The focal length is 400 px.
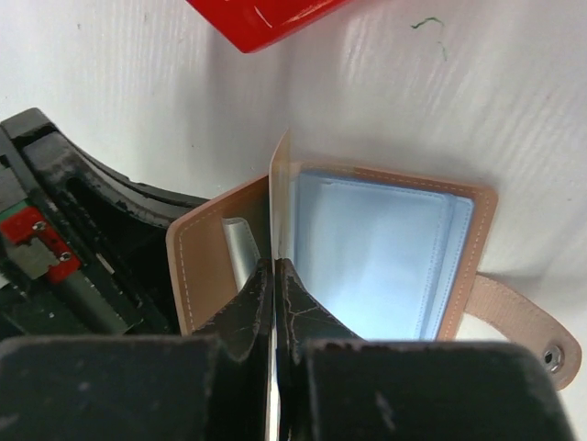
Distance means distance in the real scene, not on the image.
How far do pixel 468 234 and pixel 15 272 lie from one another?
0.538 ft

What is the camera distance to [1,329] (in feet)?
0.34

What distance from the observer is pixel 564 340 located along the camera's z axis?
0.17 m

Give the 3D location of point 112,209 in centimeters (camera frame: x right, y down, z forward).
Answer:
(-5.1, -0.3, 10.9)

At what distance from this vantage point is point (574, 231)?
0.522 feet

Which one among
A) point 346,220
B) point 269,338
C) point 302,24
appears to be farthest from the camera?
point 346,220

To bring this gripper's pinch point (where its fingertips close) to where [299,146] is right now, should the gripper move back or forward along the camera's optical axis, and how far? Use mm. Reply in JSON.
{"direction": "forward", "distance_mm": 35}

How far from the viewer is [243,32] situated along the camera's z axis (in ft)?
0.45

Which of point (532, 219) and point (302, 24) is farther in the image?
point (532, 219)

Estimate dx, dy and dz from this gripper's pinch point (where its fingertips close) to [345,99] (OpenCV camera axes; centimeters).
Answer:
(2.9, -6.8, 1.8)

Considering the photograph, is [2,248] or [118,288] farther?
[118,288]

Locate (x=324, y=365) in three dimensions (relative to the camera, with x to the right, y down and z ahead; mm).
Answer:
(2, 12, 32)

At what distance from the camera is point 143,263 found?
124mm

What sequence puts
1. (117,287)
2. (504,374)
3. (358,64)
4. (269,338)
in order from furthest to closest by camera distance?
1. (358,64)
2. (117,287)
3. (269,338)
4. (504,374)

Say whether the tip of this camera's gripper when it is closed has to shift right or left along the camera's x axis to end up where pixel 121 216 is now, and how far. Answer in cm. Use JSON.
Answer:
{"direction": "left", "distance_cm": 4.2}

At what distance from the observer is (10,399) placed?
0.03m

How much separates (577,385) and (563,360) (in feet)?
0.07

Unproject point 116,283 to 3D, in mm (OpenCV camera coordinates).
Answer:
(-48, 17, 105)

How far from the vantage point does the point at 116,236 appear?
0.12m

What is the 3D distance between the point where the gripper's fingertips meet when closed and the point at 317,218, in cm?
5.5

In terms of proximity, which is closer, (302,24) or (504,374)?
(504,374)

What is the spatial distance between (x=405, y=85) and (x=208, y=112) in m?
0.09

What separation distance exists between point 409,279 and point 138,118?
0.16 metres

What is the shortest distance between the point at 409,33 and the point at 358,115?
3.6cm

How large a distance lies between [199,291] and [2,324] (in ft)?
0.18

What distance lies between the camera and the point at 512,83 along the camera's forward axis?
0.14 m

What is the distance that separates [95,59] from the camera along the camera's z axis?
20.2 cm
